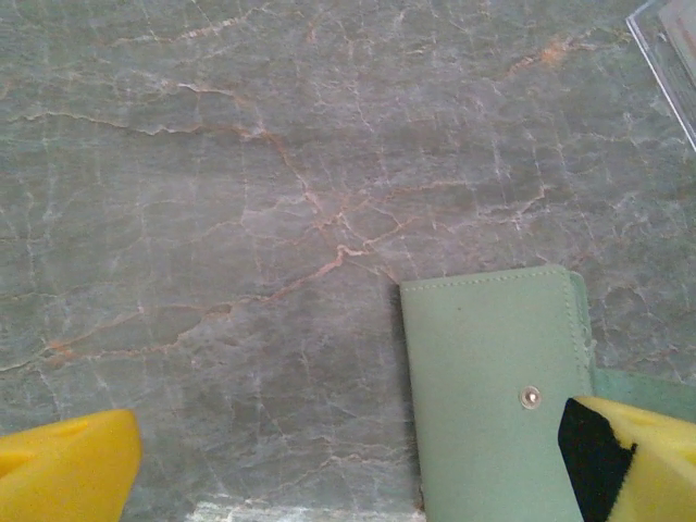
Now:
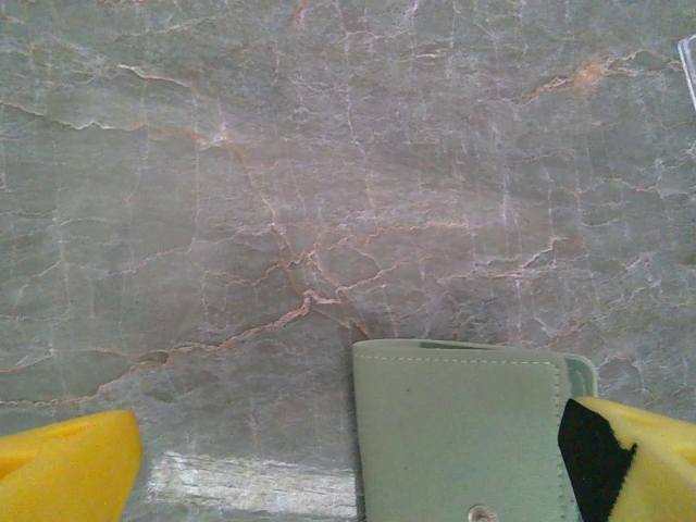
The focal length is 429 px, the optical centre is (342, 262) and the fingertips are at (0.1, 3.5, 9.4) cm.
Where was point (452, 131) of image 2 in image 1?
[444, 107]
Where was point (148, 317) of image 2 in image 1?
[213, 276]
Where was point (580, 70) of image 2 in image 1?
[544, 49]
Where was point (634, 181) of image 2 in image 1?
[607, 133]
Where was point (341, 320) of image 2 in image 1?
[370, 268]
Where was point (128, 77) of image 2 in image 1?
[186, 92]
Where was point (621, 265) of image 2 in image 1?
[608, 205]
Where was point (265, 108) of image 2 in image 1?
[292, 104]
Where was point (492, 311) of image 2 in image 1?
[498, 252]
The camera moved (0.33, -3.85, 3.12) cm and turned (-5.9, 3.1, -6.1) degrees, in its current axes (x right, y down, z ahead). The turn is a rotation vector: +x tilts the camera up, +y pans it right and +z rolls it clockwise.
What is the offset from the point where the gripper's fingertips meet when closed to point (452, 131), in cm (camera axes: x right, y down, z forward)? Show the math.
Same point in image 1: (444, 107)
Lens distortion: small
With the camera's turn undone = (444, 107) rotated by (5.9, -3.1, 6.1) degrees = (442, 68)
Shift in y = 68 - 131 = -63 px
Pixels from centre = 68 - 262 = -194 px
Depth = (focal length * move down - pixels from centre * move ahead) / shift = (429 * (-3.85) - (-194) * 3.12) / (-63) = (-1651.65 - (-605.28)) / (-63) = -1046.37 / (-63) = 16.6 cm
Right of the camera = (x - centre x) * depth / focal length = (452 - 342) * 16.6 / 429 = 4.3 cm
Down from the camera = (y - centre y) * depth / focal length = (131 - 262) * 16.6 / 429 = -5.1 cm
From the fingertips = (right, down, depth) - fingertips = (4.3, -5.1, 16.6) - (0.1, 3.5, 9.4) = (4.2, -8.6, 7.2) cm
Between the fingers? no
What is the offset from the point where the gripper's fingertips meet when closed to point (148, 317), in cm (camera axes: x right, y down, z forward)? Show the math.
Same point in image 1: (213, 276)
Lens distortion: small
With the camera's turn undone = (213, 276) rotated by (5.9, -3.1, 6.1) degrees = (188, 216)
Shift in y = 216 - 317 = -101 px
Pixels from centre = 216 - 262 = -46 px
Depth = (focal length * move down - pixels from centre * move ahead) / shift = (429 * (-3.85) - (-46) * 3.12) / (-101) = (-1651.65 - (-143.52)) / (-101) = -1508.13 / (-101) = 14.9 cm
Right of the camera = (x - centre x) * depth / focal length = (148 - 342) * 14.9 / 429 = -6.7 cm
Down from the camera = (y - centre y) * depth / focal length = (317 - 262) * 14.9 / 429 = 1.9 cm
From the fingertips = (right, down, depth) - fingertips = (-6.7, 1.9, 14.9) - (0.1, 3.5, 9.4) = (-6.8, -1.6, 5.5) cm
Between the fingers? no
